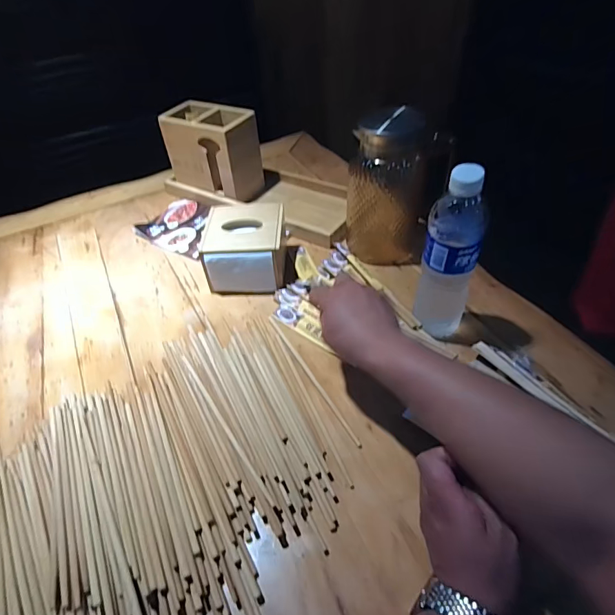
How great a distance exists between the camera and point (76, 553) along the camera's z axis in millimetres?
362

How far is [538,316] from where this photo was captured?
0.598 metres

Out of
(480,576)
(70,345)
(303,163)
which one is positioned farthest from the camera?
(303,163)

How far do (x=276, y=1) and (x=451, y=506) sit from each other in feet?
5.563

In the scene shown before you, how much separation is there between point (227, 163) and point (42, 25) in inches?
37.59

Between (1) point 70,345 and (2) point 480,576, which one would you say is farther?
(1) point 70,345

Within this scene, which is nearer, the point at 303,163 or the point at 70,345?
the point at 70,345

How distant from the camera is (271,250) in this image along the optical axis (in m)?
0.612

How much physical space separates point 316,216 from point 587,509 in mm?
609

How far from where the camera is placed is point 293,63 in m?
1.624

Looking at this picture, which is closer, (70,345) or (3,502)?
(3,502)

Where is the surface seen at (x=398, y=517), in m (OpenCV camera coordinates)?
(0.089, 0.208, 0.409)

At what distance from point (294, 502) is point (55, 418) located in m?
0.311

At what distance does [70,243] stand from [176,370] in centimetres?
44.0

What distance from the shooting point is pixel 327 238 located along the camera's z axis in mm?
724

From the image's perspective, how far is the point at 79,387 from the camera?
539 mm

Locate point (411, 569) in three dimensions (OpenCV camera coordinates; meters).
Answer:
(0.095, 0.241, 0.378)

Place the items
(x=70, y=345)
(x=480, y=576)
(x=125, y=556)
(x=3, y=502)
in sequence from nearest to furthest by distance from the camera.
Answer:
(x=480, y=576) < (x=125, y=556) < (x=3, y=502) < (x=70, y=345)

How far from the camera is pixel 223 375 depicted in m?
0.525

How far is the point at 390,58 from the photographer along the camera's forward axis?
4.719 ft

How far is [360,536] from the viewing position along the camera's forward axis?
39.7 centimetres

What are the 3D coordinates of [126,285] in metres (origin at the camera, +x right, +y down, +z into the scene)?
(-0.309, -0.036, 0.691)

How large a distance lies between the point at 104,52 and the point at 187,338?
127.8 centimetres
